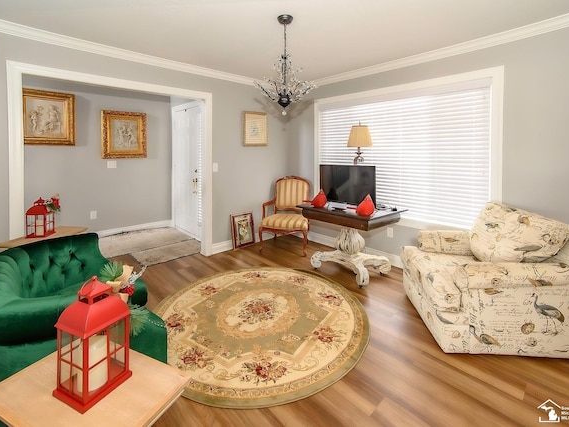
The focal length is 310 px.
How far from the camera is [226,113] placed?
4258 millimetres

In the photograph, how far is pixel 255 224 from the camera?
15.9ft

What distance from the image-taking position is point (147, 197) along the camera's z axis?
5.59m

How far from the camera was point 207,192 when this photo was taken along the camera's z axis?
417 centimetres

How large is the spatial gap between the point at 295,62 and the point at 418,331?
308 cm

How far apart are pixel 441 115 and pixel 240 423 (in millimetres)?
3441

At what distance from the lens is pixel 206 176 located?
4.16 meters

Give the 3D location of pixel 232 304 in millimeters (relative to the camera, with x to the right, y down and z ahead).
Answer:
(-493, 856, 2901)

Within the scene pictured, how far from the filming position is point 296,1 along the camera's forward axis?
2237 mm

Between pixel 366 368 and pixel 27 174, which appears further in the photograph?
pixel 27 174

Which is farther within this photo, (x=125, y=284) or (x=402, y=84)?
(x=402, y=84)

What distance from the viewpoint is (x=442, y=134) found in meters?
3.45

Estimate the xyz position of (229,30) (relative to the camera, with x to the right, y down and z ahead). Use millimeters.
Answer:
(-488, -1614, 2714)

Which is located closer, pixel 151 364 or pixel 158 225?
pixel 151 364

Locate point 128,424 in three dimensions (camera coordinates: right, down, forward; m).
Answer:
(-0.47, 0.63, 0.91)

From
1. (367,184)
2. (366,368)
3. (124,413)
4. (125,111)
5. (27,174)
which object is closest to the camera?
(124,413)

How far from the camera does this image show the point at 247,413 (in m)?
1.70

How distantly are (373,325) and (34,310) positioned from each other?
229 centimetres

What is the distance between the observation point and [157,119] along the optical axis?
18.2 ft

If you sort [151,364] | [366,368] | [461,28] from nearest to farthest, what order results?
[151,364]
[366,368]
[461,28]

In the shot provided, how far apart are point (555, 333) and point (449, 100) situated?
236 centimetres

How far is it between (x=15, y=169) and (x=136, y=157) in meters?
2.72

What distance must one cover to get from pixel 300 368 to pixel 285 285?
131cm
